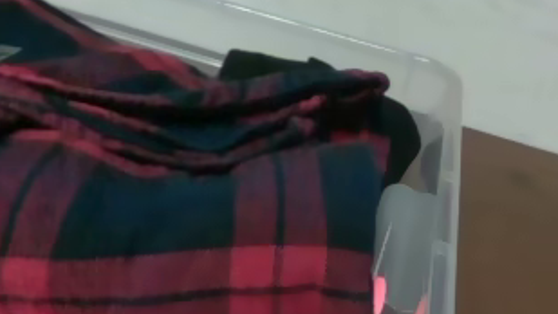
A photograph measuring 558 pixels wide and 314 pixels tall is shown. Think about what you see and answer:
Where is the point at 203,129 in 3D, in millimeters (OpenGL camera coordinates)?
(-30, 11, -243)

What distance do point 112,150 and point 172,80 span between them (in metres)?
0.06

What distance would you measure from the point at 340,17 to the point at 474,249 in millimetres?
283

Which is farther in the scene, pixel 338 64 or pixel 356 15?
pixel 356 15

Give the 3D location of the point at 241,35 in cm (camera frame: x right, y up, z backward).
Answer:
(-2.2, 7.6, -37.4)

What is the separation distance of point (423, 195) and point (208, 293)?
139 mm

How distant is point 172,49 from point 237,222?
0.759 ft

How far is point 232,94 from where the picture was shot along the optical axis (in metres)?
0.26

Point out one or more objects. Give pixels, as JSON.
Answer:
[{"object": "container", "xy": [437, 127]}]

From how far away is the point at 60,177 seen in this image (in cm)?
19.3

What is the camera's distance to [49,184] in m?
0.19

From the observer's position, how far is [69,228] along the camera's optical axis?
0.18 metres

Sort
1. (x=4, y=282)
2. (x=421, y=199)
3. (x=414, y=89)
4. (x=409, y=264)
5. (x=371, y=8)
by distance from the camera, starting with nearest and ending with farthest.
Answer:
(x=4, y=282) < (x=409, y=264) < (x=421, y=199) < (x=414, y=89) < (x=371, y=8)

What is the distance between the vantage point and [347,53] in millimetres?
358

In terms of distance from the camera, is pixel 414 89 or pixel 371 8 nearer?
pixel 414 89

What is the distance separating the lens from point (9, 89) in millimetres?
222

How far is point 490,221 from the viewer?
18.15 inches

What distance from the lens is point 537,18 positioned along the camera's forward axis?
1.768 feet
